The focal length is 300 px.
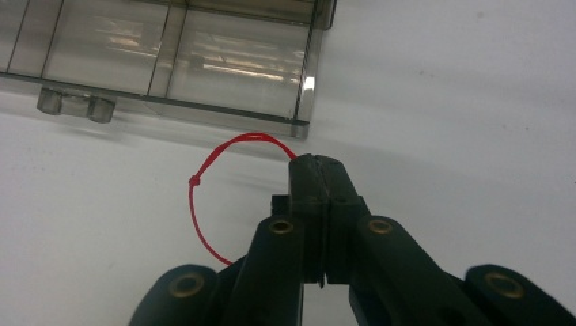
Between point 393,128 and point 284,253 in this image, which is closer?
point 284,253

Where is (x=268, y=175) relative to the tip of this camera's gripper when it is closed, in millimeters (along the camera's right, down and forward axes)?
(-19, 0, 40)

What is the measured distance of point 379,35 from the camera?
0.544 feet

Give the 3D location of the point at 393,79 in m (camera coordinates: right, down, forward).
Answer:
(0.058, -0.045, 0.161)

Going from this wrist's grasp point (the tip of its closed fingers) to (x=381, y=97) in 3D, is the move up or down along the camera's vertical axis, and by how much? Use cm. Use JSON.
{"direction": "up", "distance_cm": 4.2}

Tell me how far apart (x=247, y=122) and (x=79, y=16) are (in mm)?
124

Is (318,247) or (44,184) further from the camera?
(44,184)

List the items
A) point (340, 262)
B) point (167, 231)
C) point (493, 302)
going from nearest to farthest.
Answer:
point (493, 302)
point (340, 262)
point (167, 231)

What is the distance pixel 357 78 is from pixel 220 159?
3.39 inches

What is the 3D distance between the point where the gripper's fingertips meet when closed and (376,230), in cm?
4.4

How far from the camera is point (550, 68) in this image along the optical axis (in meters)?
0.162

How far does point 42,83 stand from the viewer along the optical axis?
0.428 ft

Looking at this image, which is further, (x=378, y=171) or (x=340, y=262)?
(x=378, y=171)

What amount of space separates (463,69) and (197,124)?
0.149m

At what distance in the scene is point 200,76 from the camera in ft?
0.532

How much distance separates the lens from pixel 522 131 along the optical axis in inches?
6.13

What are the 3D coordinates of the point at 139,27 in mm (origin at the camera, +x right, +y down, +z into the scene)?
(-85, -77, 168)

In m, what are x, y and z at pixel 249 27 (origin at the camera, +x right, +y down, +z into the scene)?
(-0.022, -0.076, 0.167)

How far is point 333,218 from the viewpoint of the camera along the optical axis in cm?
7.7

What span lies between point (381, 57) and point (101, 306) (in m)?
0.192

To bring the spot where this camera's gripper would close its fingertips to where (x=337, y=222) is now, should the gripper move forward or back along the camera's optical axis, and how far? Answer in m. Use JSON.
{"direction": "back", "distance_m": 0.035}

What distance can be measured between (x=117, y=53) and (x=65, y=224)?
3.78 inches

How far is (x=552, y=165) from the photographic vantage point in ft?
0.500

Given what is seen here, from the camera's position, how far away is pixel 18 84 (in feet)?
0.534

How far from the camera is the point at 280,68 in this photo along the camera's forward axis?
0.162 meters

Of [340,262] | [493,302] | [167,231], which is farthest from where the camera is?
[167,231]

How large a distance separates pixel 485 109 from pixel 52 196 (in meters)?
0.233
